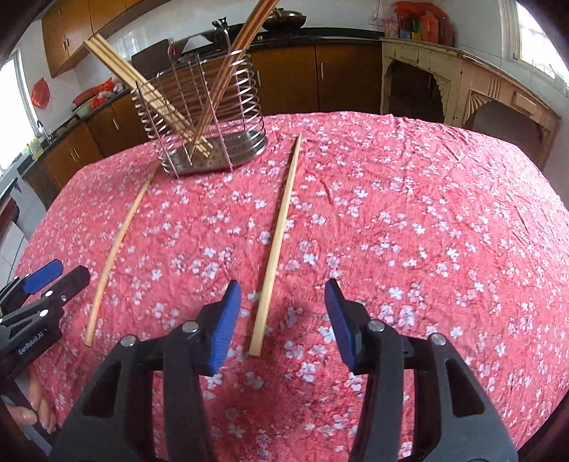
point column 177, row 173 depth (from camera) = 24 cm
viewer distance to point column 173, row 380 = 5 cm
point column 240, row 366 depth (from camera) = 11 cm
